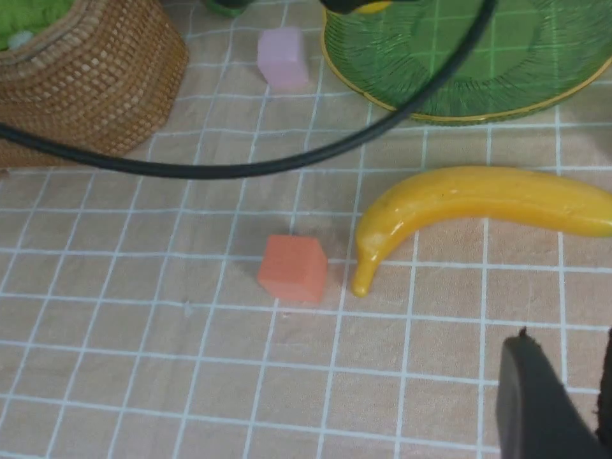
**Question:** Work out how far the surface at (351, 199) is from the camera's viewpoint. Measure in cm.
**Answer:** I'd estimate 44.0 cm.

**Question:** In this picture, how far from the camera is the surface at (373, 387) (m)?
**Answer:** Around 0.368 m.

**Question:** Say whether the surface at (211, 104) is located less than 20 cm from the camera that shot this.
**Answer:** no

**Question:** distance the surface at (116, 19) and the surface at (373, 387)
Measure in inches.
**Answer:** ~13.2 in

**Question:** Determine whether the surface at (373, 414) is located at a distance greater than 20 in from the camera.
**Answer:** no

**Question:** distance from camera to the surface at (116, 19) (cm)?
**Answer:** It's about 45.7 cm away.

